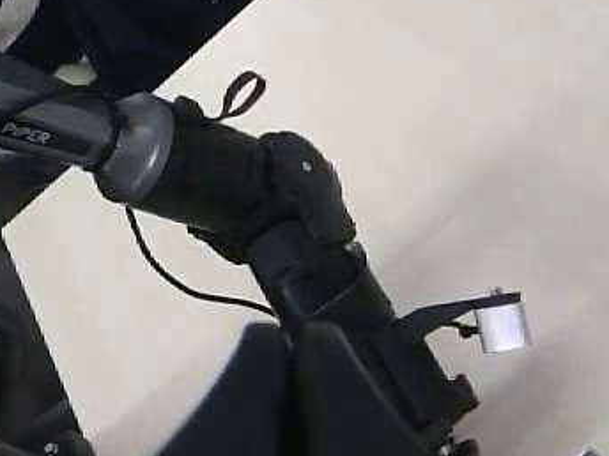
the surface at <280, 179> distance from the surface at <351, 306>	8 centimeters
true distance the surface at <328, 188> to the surface at <537, 188>	18 centimeters
Euclidean distance the surface at <266, 395> to the surface at <310, 174>	38 centimeters
the surface at <351, 306> observed depth	45 centimeters
farther object (the surface at <537, 188> | the surface at <280, 179>)	the surface at <537, 188>
estimated depth of the surface at <310, 174>	47 centimeters
depth reading for the surface at <328, 188>	48 centimeters
